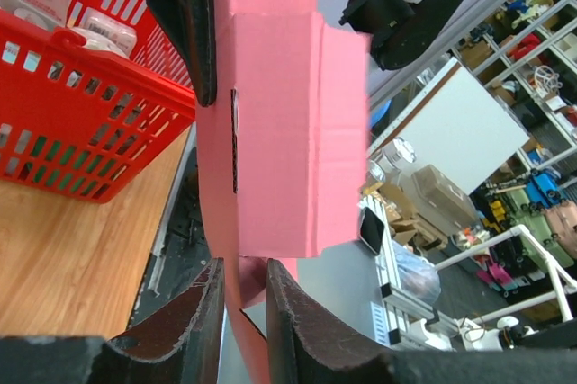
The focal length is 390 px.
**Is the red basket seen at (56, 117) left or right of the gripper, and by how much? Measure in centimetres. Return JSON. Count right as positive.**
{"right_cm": -18.2}

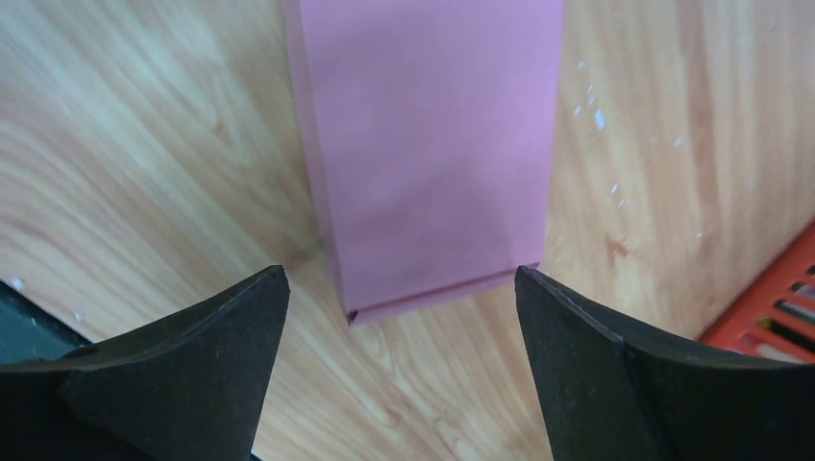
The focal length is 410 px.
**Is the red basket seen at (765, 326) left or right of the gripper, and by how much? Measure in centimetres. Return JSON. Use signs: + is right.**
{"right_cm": 23.5}

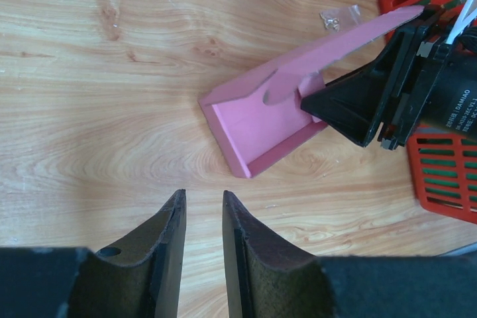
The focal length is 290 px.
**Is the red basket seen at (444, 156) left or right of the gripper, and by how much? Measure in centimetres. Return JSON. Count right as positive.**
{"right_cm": 30.3}

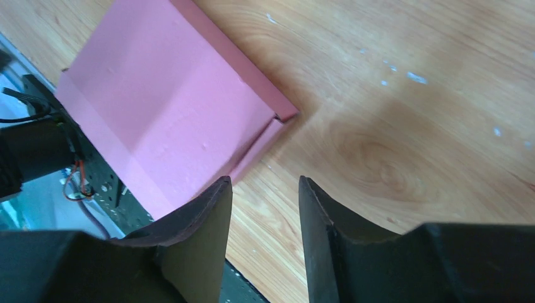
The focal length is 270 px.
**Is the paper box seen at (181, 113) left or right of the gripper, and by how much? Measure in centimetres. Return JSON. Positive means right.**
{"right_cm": -4.2}

